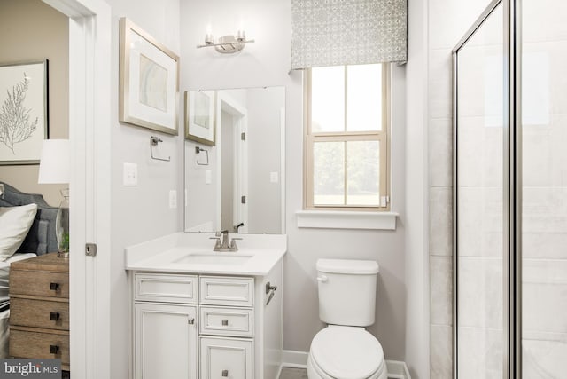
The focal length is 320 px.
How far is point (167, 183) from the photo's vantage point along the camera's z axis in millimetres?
2125

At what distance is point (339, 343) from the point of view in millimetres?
1616

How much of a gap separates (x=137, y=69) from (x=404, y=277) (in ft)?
6.63

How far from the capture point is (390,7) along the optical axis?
1996 mm

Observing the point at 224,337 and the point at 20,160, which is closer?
the point at 224,337

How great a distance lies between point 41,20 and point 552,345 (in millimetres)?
3558

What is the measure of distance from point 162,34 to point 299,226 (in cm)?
152

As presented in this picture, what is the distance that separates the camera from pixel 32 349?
1.66m

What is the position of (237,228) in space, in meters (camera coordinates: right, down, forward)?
(-0.31, 0.27, 2.23)

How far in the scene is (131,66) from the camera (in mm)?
1717

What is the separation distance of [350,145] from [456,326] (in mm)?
1193

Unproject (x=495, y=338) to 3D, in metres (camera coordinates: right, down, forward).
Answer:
(0.82, 0.58, 1.25)

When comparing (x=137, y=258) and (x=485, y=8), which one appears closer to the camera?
(x=485, y=8)

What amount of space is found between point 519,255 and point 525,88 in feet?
1.80

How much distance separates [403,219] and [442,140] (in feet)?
2.07

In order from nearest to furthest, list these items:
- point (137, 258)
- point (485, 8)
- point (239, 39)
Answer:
point (485, 8)
point (137, 258)
point (239, 39)

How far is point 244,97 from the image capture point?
7.28 feet

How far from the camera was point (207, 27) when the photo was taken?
2.18 metres

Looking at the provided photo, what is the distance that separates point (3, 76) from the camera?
2521mm

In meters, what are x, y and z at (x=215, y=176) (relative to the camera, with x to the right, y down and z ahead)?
(-0.47, -0.09, 2.26)

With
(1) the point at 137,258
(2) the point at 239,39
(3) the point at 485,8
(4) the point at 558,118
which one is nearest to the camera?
(4) the point at 558,118

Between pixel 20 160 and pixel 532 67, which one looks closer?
pixel 532 67

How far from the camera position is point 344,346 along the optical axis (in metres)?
1.59
